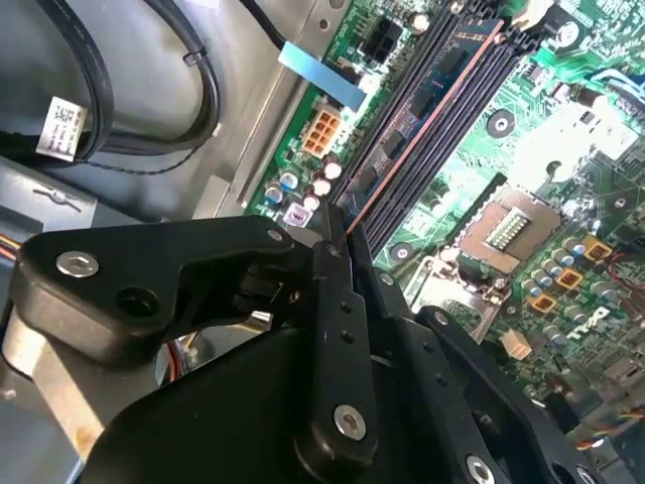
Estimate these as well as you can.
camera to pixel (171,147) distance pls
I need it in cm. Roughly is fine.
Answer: 18 cm
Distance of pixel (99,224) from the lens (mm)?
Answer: 187 mm
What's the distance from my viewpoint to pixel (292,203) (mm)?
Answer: 183 mm
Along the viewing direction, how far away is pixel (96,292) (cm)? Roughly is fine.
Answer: 7 cm
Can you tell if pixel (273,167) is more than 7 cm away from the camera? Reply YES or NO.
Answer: YES
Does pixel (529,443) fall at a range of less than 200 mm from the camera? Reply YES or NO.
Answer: YES
